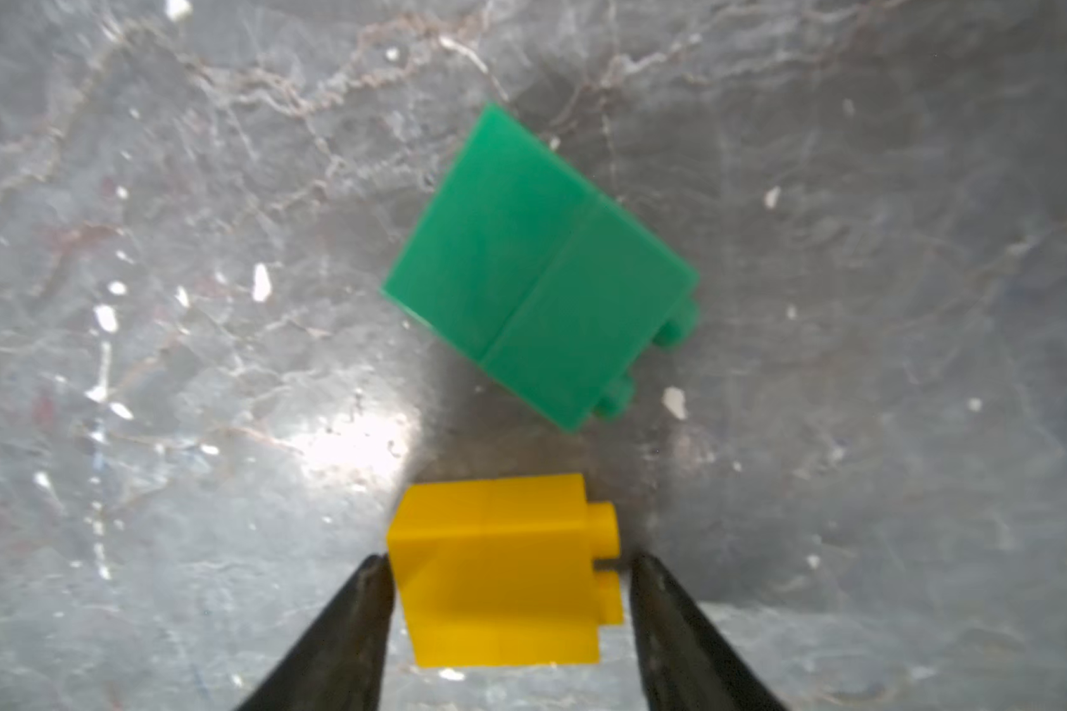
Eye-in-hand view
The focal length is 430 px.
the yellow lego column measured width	4 cm.
